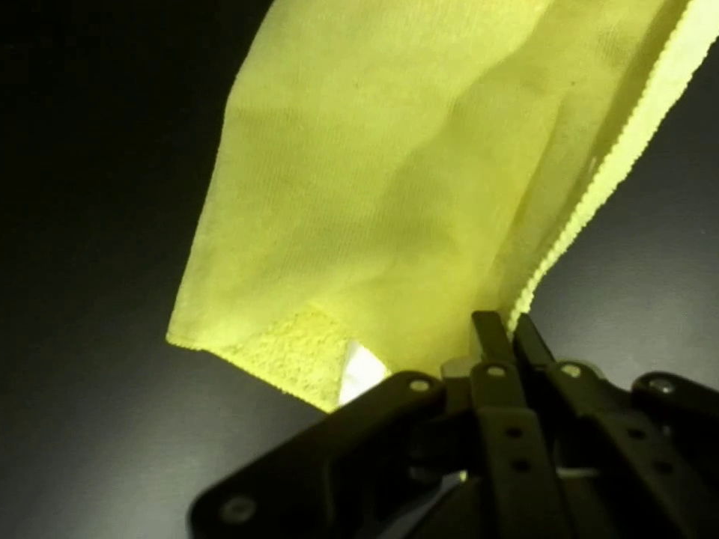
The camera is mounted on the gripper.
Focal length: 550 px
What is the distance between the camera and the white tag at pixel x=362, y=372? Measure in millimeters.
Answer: 251
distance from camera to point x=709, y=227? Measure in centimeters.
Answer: 23.7
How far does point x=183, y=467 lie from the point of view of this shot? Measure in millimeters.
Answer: 282
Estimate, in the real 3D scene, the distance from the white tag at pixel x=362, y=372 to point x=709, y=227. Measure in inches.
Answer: 6.7
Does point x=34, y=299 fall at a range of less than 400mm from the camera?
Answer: yes
